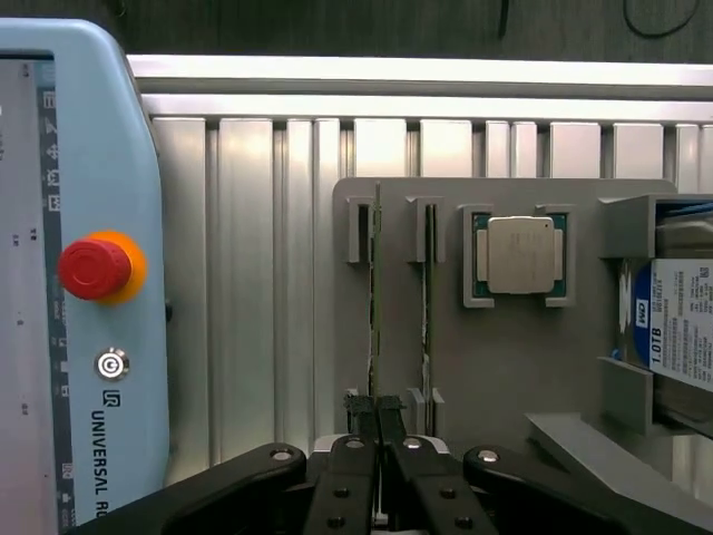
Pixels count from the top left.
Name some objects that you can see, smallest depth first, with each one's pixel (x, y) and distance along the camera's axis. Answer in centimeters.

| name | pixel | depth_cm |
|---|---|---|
| green circuit board | [428, 268] | 23.6 |
| gray plastic fixture plate | [509, 360] | 26.0 |

